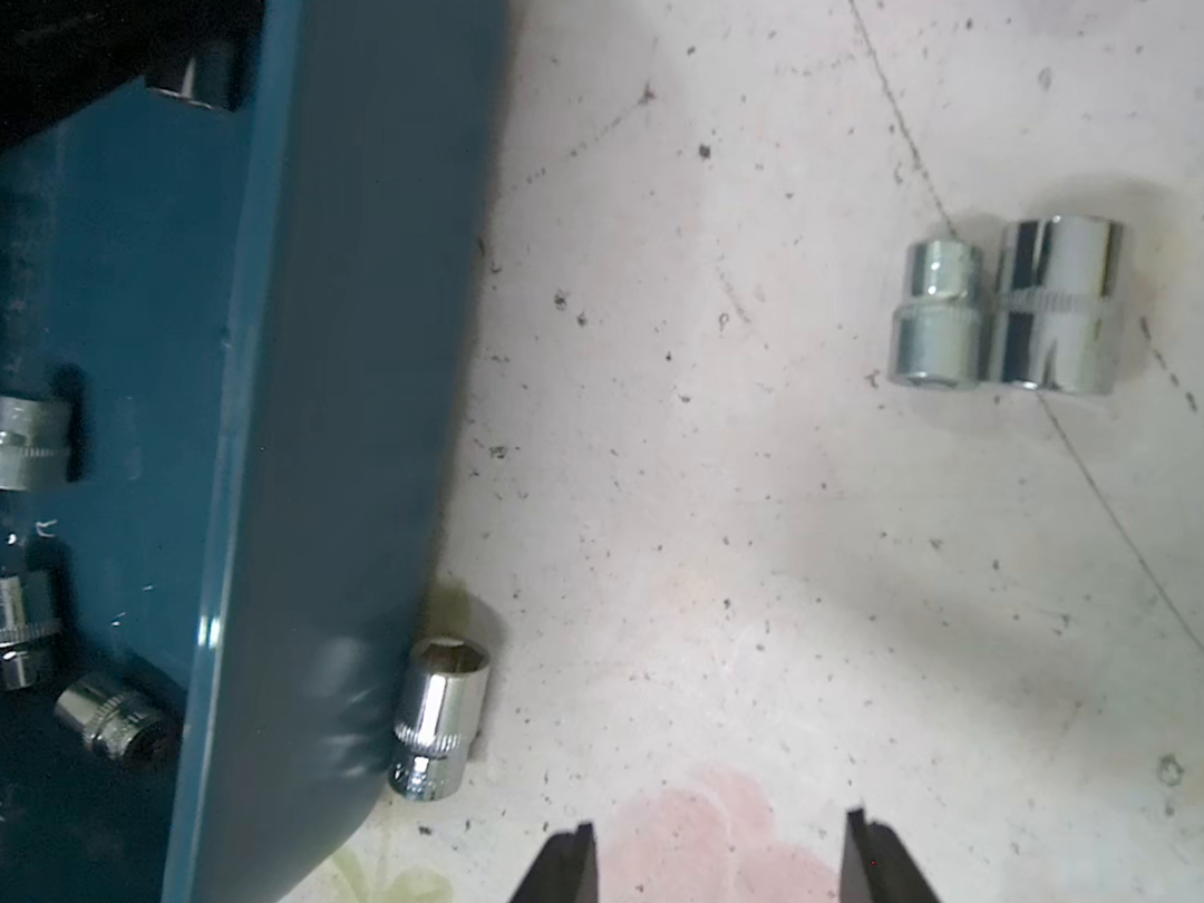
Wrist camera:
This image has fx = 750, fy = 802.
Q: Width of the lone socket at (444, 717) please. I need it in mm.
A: 18
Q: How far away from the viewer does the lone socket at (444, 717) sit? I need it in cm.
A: 16.1
